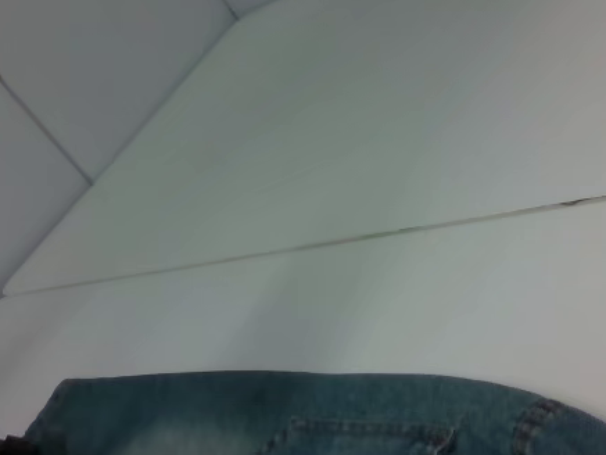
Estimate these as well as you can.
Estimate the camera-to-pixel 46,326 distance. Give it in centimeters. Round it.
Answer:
About 79 cm
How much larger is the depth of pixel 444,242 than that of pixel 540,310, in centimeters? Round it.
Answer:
About 9 cm
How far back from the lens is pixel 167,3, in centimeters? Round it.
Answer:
About 113 cm
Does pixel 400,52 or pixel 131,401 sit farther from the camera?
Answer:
Pixel 400,52
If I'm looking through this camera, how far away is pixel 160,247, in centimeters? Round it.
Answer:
About 77 cm
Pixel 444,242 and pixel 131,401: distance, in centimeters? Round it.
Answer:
About 24 cm
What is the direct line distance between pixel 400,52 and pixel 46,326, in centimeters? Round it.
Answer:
About 42 cm
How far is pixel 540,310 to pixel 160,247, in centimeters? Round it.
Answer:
About 43 cm
